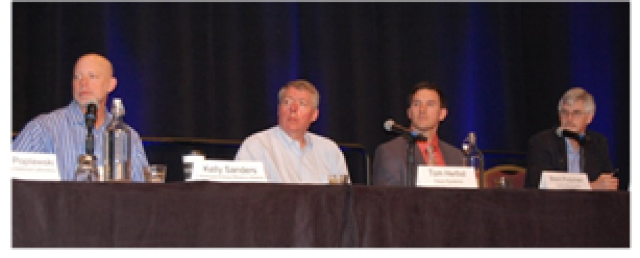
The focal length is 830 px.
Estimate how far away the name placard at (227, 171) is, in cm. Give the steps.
Edge pixels: (191, 170), (264, 171)
True size ≈ 22.0 cm
Size in the image = √((264 - 191)² + (171 - 170)²) = 73 px
Depth = focal length × true size / size in the image = 830 × 22.0 / 73 = 250.1 cm
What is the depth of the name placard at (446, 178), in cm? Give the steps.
Edge pixels: (416, 178), (477, 179)
True size ≈ 20.2 cm
Size in the image = √((477 - 416)² + (179 - 178)²) = 61 px
Depth = focal length × true size / size in the image = 830 × 20.2 / 61 = 274.9 cm
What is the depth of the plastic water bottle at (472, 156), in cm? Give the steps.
Edge pixels: (468, 131), (481, 188)
True size ≈ 23.3 cm
Size in the image = √((481 - 468)² + (188 - 131)²) = 58 px
Depth = focal length × true size / size in the image = 830 × 23.3 / 58 = 333.4 cm
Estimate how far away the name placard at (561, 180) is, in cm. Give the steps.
Edge pixels: (539, 180), (588, 180)
True size ≈ 17.6 cm
Size in the image = 588 - 539 = 49 px
Depth = focal length × true size / size in the image = 830 × 17.6 / 49 = 298.1 cm
